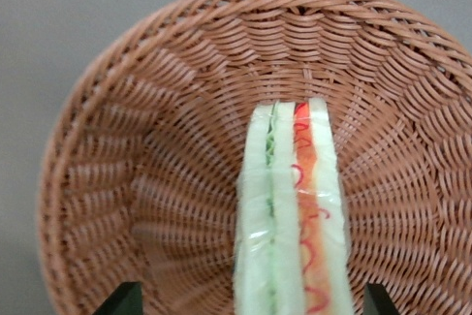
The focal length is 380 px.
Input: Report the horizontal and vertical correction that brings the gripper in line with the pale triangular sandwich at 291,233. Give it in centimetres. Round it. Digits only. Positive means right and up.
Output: [2, 2]
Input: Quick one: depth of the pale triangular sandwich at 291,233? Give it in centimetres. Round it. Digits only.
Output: 17
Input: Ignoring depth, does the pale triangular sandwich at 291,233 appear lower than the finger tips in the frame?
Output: no
